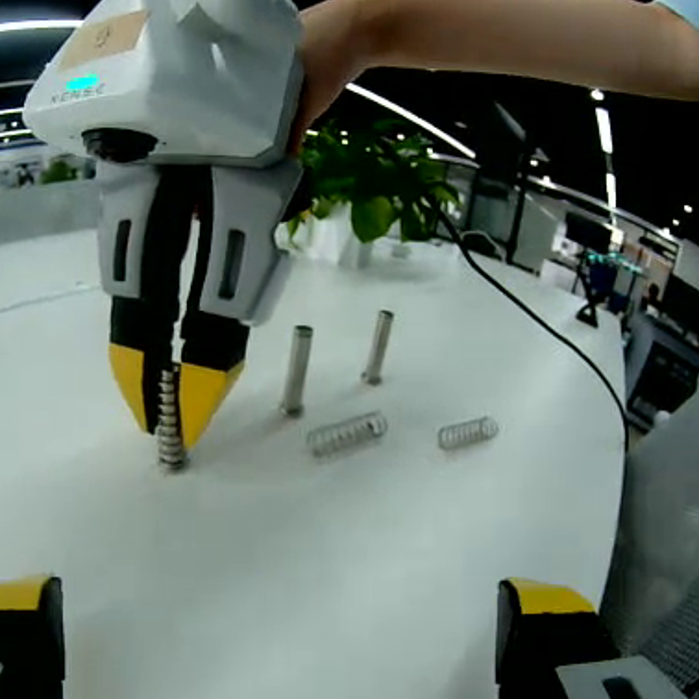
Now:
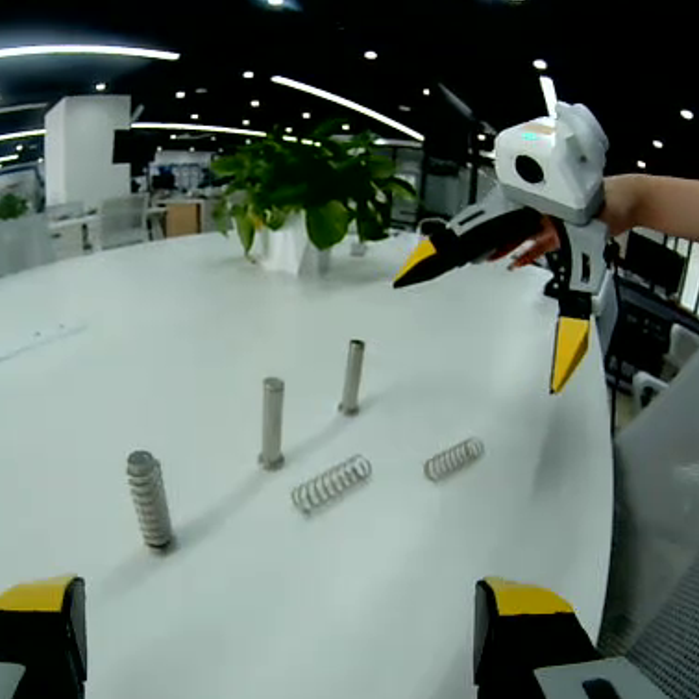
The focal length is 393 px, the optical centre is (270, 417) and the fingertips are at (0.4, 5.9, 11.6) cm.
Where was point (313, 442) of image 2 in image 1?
[333, 400]
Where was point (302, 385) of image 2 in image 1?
[328, 356]
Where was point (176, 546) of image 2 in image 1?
[189, 466]
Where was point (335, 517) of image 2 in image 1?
[346, 466]
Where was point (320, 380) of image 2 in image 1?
[346, 355]
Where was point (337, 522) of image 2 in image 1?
[348, 469]
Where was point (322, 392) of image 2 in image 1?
[348, 361]
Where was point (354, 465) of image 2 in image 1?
[370, 420]
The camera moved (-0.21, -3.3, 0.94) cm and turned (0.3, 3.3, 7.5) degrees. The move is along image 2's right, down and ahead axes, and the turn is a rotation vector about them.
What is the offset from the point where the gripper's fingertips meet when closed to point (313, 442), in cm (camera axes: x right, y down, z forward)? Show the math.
Same point in image 1: (333, 400)
Lens distortion: small
With the camera's turn undone = (333, 400) rotated by (-0.3, -3.3, -7.5) degrees = (307, 396)
Disparity in y = 396 - 442 = -46 px
Pixels from centre = 396 - 417 = -21 px
Depth = (focal length · move down - pixels from centre · move ahead) / disparity = (393 · (-3.3) - (-21) · 0.94) / (-46) = (-1296.9 - (-19.74)) / (-46) = -1277.16 / (-46) = 27.8 cm
Right of the camera = (x - centre x) · depth / focal length = (313 - 270) · 27.8 / 393 = 3.0 cm
Down from the camera = (y - centre y) · depth / focal length = (442 - 417) · 27.8 / 393 = 1.8 cm
Offset = (right, down, depth) - fingertips = (3.0, 1.8, 27.8) - (0.4, 5.9, 11.6) = (2.6, -4.1, 16.2) cm
Would the fingertips close on that exact spot? no
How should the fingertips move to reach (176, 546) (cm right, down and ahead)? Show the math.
Same point in image 1: (189, 466)
Lens distortion: too large to triangulate
Estimated depth ≈ 19.4 cm
Right of the camera ≈ -4.9 cm
Down from the camera ≈ 6.8 cm
Offset = (right, down, depth) - fingertips = (-4.9, 6.8, 19.4) - (0.4, 5.9, 11.6) = (-5.3, 0.9, 7.8) cm
Would the fingertips close on that exact spot? no
